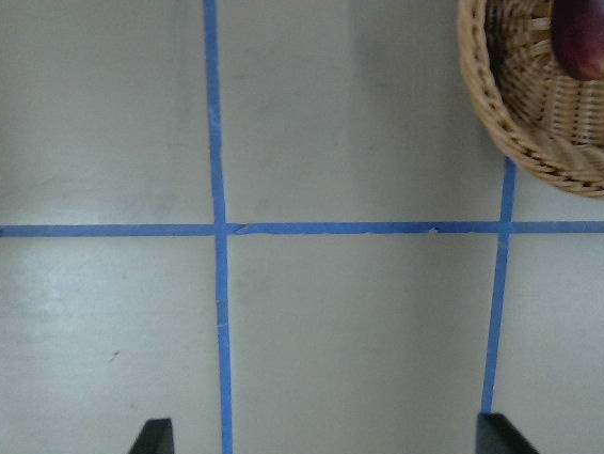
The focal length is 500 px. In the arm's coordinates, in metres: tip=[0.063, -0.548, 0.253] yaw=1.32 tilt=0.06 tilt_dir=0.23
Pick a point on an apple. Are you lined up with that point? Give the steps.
Apple: at (587, 18)
Where the gripper would land: (290, 265)
Offset right in the picture ≈ 0.198 m
Offset up in the picture ≈ 0.174 m
Picture right, in the arm's axes = (cos(yaw), sin(yaw)) = (cos(1.32), sin(1.32)) = (0.248, 0.969)
Picture up, in the arm's axes = (-sin(yaw), cos(yaw)) = (-0.969, 0.248)
Move = offset right · picture right + offset up · picture up = 0.198 · (0.248, 0.969) + 0.174 · (-0.969, 0.248) = (-0.120, 0.235) m
New position = tip + move = (0.063, -0.548) + (-0.120, 0.235) = (-0.057, -0.313) m
Length of the move = √((-0.120)² + 0.235²) = 0.264 m
Lined up (within 0.02 m)? 0.264 ≥ 0.02, so no
